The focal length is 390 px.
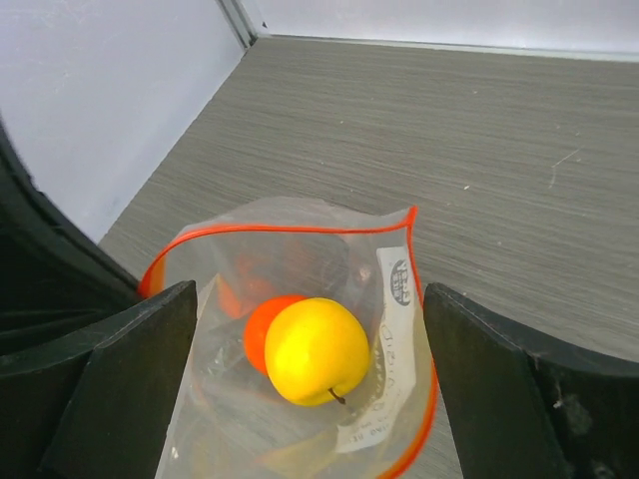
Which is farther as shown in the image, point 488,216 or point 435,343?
point 488,216

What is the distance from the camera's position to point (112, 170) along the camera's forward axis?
0.651 metres

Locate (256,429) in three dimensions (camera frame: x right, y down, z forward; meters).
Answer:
(-0.057, 0.182, 0.382)

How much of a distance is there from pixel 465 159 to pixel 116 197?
1.792 feet

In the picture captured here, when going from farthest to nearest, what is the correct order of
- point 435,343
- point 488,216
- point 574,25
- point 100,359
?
point 574,25
point 488,216
point 435,343
point 100,359

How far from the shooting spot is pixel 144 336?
105 millimetres

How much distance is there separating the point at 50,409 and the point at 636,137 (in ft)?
1.676

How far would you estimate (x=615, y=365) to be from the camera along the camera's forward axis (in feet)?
0.227

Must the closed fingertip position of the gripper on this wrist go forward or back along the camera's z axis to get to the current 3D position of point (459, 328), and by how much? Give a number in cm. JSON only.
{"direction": "back", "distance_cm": 3.6}

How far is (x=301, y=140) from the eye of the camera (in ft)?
1.823

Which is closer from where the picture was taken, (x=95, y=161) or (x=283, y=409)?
(x=283, y=409)

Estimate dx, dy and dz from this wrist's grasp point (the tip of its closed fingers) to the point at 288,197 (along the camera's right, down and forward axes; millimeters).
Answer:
(-32, -79, 360)

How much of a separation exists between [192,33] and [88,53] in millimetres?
191

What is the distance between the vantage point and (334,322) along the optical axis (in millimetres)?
297

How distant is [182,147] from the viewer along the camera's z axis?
644 mm

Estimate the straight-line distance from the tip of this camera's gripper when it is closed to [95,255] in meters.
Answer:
0.084

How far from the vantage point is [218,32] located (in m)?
0.726

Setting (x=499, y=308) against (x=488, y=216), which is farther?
(x=488, y=216)

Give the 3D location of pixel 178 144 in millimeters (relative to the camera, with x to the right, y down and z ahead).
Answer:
(-227, -167, 652)

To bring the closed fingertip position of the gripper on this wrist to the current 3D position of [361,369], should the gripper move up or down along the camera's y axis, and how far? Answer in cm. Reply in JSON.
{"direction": "down", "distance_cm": 8.0}

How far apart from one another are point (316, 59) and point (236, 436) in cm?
55.7

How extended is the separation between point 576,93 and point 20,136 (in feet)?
2.316

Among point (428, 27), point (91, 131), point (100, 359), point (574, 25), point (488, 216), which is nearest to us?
point (100, 359)

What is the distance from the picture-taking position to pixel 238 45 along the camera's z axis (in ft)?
2.532

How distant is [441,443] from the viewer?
12.77 inches

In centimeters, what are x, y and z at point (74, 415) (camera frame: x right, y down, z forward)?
(-4.6, 3.3, 7.5)

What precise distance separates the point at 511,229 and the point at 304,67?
425mm
